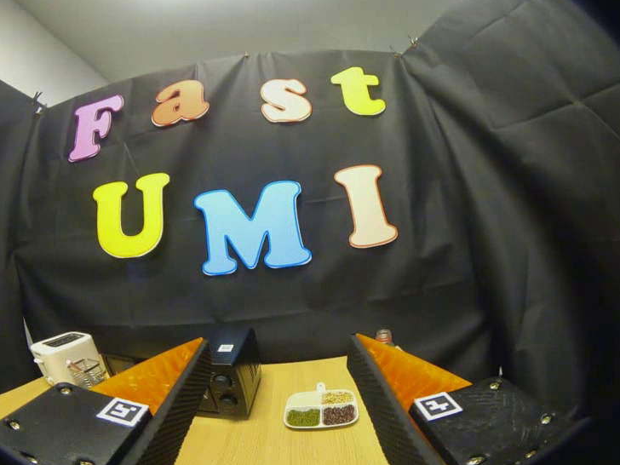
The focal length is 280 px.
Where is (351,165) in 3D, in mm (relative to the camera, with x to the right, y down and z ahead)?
(142, -251, 884)

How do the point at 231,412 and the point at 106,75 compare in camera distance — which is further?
the point at 106,75

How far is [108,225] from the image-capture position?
75.7 cm

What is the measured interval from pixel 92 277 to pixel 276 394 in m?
0.764

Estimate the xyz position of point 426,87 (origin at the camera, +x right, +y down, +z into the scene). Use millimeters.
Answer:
(508, -669, 913)

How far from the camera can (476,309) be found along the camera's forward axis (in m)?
0.769

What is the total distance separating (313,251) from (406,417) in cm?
75.3

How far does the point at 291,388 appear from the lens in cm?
56.5

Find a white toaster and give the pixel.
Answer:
[68, 357]

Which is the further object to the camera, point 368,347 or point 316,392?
point 316,392

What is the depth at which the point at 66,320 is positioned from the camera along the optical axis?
2.230ft

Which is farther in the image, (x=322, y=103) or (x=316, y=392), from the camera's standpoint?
(x=322, y=103)

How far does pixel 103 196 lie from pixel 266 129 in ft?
2.169

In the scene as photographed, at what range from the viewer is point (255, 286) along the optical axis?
2.584ft

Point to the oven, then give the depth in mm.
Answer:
(232,384), 433 mm

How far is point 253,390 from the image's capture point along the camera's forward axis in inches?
19.89

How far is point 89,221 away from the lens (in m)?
0.754

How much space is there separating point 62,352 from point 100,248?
17.75 inches

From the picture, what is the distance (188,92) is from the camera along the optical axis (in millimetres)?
893
